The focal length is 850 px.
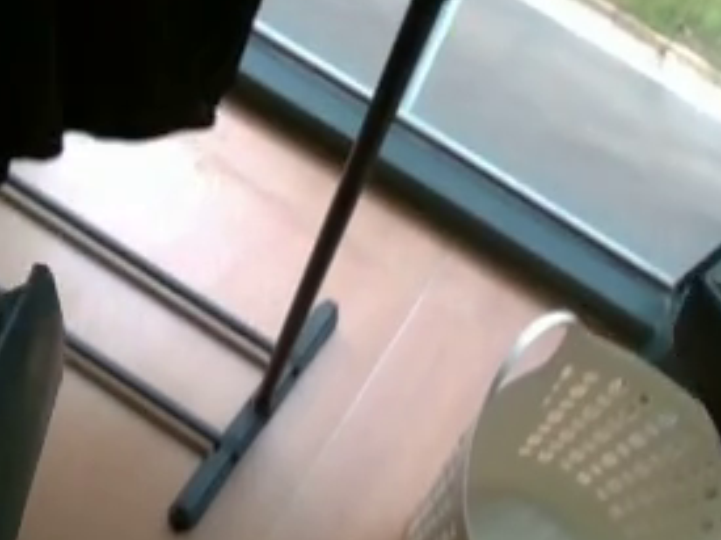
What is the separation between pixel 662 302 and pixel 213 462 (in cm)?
78.1

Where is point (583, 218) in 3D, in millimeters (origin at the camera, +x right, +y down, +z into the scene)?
(361, -81, 1438)

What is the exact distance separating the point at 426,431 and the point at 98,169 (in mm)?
633

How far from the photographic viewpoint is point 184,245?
1.26 m

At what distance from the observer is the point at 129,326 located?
1.18 m

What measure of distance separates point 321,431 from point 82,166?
54.3cm

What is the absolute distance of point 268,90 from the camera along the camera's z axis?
1393mm

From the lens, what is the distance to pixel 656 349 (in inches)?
53.71

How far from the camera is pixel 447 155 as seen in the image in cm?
144.8

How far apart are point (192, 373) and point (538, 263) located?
59.4 cm

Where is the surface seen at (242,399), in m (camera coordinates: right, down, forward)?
(-0.172, 0.185, 1.176)

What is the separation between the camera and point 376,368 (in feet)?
4.12

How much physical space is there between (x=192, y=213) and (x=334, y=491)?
0.47 meters

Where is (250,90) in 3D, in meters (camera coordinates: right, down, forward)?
(-0.190, -0.294, 1.420)

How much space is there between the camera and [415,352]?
129.0 centimetres

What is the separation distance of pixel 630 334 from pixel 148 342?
2.551ft

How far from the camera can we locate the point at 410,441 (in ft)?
3.97

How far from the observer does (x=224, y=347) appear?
1209 mm
